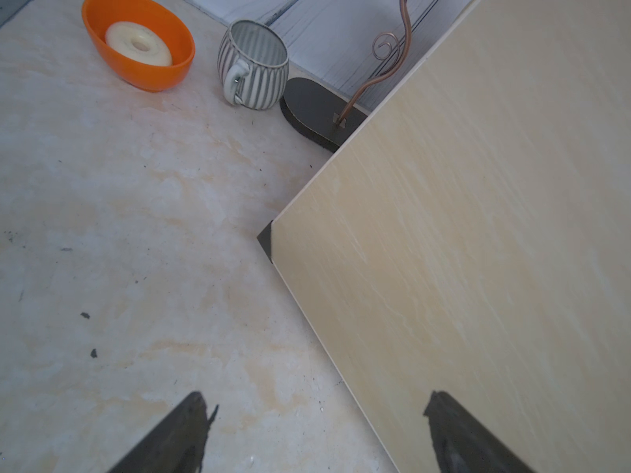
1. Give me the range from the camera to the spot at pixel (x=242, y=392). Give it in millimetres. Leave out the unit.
257
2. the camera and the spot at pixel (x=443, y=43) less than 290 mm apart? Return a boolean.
True
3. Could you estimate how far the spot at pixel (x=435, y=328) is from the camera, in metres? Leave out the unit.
0.199
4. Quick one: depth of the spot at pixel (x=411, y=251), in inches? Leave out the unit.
7.7
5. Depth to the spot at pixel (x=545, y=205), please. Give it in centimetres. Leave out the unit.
15.1
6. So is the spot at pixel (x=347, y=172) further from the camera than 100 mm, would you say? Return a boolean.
True
